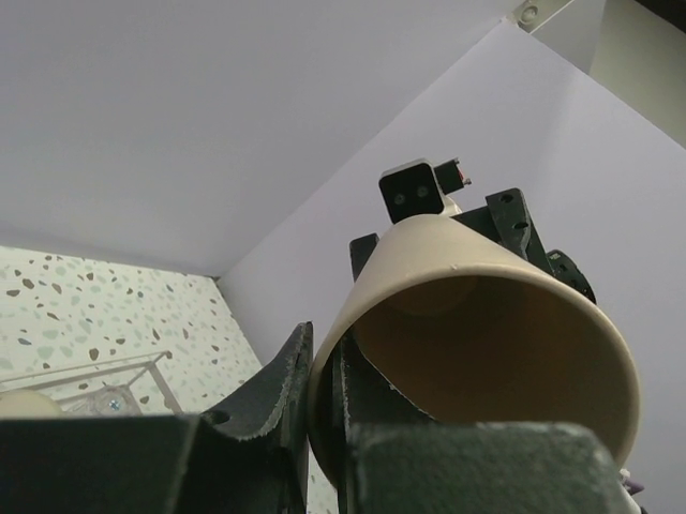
<question>Estimate the distance from the camera to the point at (x=473, y=412). Use cm. Format: JSON</question>
<answer>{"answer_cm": 15.6}</answer>
<question>depth of the point at (x=579, y=256)
Use cm. Format: JSON</question>
<answer>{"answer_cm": 79.1}</answer>
<question>More than 200 centimetres between the camera and the point at (x=485, y=182)? Format: JSON</question>
<answer>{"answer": false}</answer>
<question>Please report the distance between the lens and the point at (x=143, y=225). Use cm. Format: JSON</question>
<answer>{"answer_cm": 77.5}</answer>
<question>What depth does the camera see the point at (x=40, y=64) at (cm)? Format: JSON</question>
<answer>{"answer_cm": 47.3}</answer>
<question>Distance of the point at (x=344, y=176) from the lens (cm)? Format: JSON</question>
<answer>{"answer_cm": 101.6}</answer>
